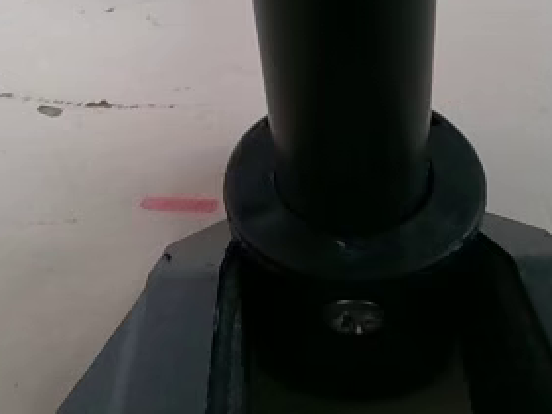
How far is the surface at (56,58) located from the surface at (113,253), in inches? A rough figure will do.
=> Straight line: 2 inches.
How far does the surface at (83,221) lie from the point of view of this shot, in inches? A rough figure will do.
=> Its depth is about 5 inches.
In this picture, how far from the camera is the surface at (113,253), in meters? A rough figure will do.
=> It's about 0.11 meters away.
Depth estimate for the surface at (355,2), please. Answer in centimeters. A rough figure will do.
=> I'd say 6 centimeters.
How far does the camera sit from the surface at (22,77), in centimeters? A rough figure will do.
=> Depth: 14 centimeters.
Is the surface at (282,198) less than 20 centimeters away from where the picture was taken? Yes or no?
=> yes
